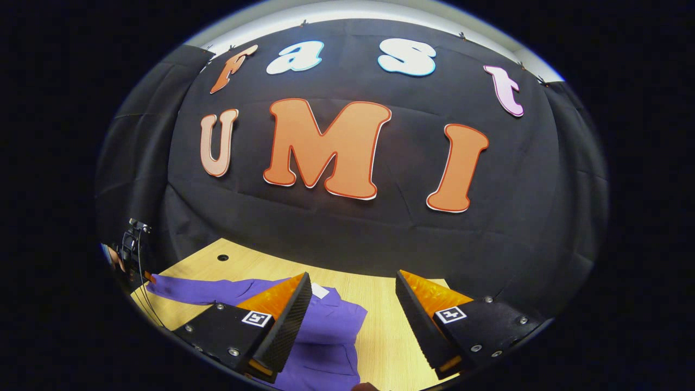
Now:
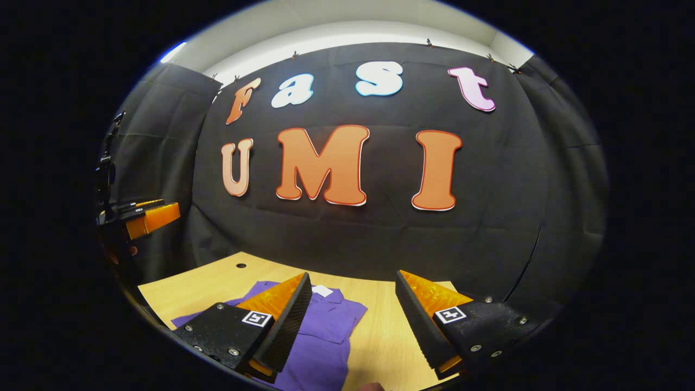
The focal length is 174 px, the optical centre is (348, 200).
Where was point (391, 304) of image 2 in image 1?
[389, 304]
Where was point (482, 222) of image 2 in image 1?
[488, 227]
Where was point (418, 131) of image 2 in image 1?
[447, 123]
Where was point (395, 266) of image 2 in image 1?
[394, 266]
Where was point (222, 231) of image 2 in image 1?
[200, 216]
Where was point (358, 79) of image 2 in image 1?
[382, 53]
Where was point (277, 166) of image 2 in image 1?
[267, 144]
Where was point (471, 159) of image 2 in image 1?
[492, 162]
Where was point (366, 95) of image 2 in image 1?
[390, 71]
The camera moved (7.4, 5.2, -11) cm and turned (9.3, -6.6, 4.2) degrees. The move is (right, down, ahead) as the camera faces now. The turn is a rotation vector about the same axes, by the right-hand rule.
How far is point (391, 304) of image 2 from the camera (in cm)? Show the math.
Same point in image 1: (389, 304)
Lens distortion: too large to triangulate
Estimated depth ≈ 50.2 cm
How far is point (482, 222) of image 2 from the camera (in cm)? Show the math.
Same point in image 1: (488, 227)
Lens distortion: too large to triangulate
Estimated depth ≈ 51.0 cm
